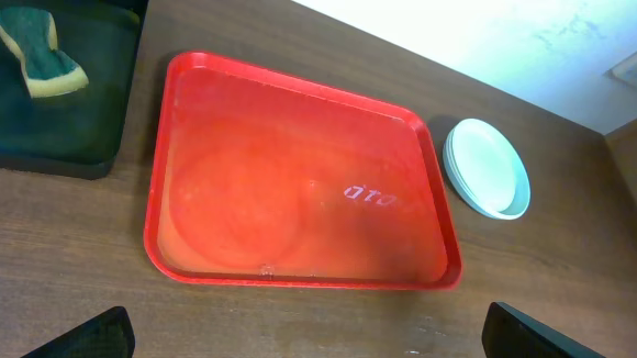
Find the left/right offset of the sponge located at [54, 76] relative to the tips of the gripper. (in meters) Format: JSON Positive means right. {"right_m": -0.256}
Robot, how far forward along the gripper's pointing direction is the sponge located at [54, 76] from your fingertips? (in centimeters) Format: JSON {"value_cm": 29.9}
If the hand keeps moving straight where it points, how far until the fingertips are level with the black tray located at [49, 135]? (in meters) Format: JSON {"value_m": 0.271}
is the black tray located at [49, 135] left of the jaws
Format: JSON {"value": true}
